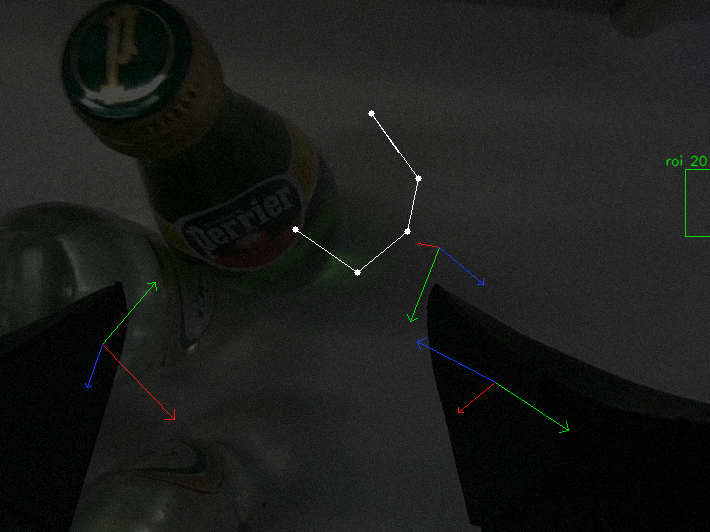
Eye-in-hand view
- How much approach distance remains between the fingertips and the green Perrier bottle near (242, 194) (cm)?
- 1.5 centimetres
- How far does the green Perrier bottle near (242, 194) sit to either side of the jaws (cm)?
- left by 0.8 centimetres
